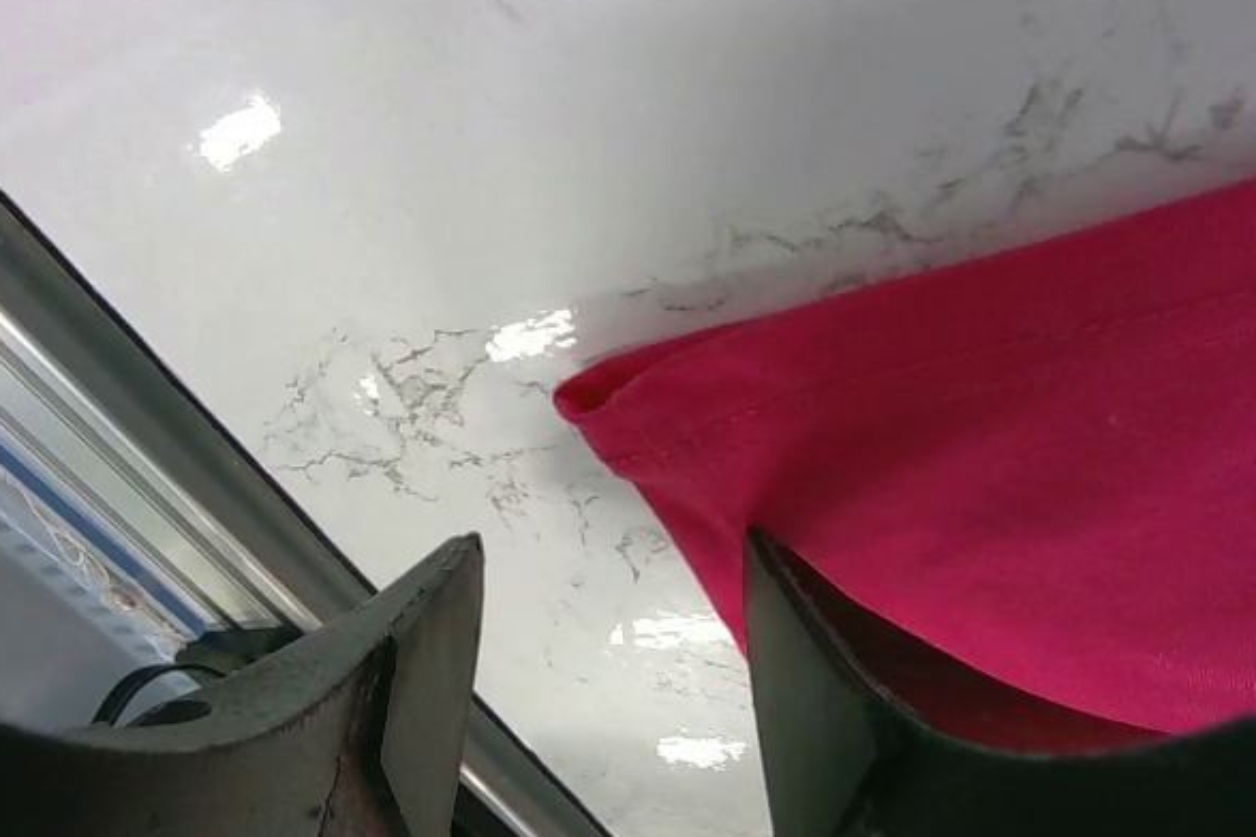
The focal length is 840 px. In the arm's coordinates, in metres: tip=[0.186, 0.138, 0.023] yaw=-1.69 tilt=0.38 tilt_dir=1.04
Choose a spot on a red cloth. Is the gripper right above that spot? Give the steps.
Red cloth: at (1025, 448)
Going straight down, the gripper lands at: (636, 498)
Error right in the picture ≈ 0.060 m
Error up in the picture ≈ 0.034 m
Picture right, in the arm's axes = (cos(yaw), sin(yaw)) = (cos(-1.69), sin(-1.69)) = (-0.119, -0.993)
Picture up, in the arm's axes = (-sin(yaw), cos(yaw)) = (0.993, -0.119)
Move = error right × picture right + error up × picture up = 0.060 × (-0.119, -0.993) + 0.034 × (0.993, -0.119) = (0.027, -0.064) m
Target = tip + move = (0.186, 0.138) + (0.027, -0.064) = (0.213, 0.074) m
Distance to move = √(0.027² + (-0.064)²) = 0.069 m
Lined up (within 0.02 m)? 0.069 ≥ 0.02, so no
